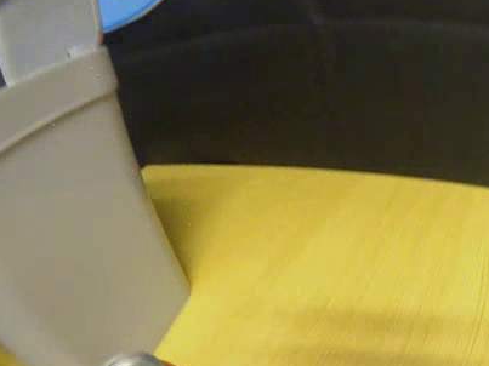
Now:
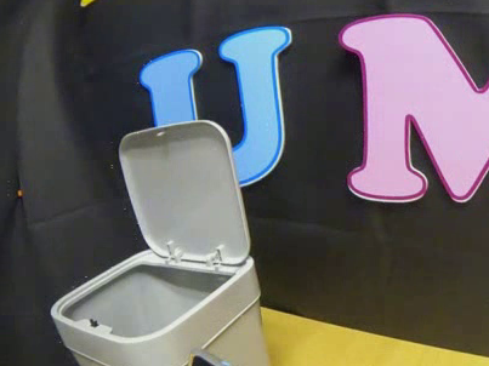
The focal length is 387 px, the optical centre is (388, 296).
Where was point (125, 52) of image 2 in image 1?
out of view
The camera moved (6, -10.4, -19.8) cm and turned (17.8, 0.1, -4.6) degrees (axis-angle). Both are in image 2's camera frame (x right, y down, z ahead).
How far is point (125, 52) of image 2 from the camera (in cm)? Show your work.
Match in image 1: out of view, so can't triangulate
Estimated depth: about 47.3 cm
